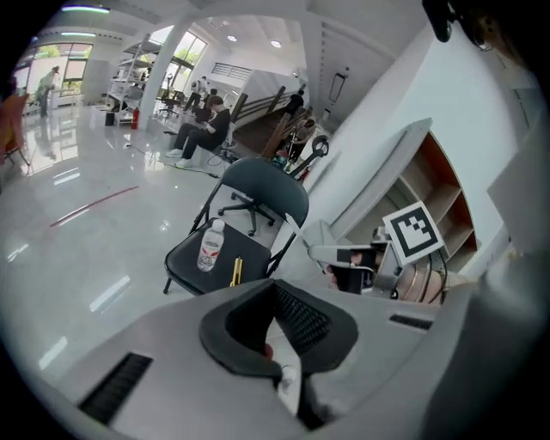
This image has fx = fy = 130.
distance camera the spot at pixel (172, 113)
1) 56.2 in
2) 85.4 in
2)
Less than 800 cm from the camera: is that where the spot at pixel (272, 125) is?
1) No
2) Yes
2)
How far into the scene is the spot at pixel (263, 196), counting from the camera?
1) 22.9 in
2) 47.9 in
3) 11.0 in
1)
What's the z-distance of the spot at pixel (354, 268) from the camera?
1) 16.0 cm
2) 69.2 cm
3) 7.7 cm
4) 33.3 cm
1)
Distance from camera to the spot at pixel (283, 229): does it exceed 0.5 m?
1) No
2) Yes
2)
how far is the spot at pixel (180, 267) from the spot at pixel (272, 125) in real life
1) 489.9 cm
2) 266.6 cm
1)
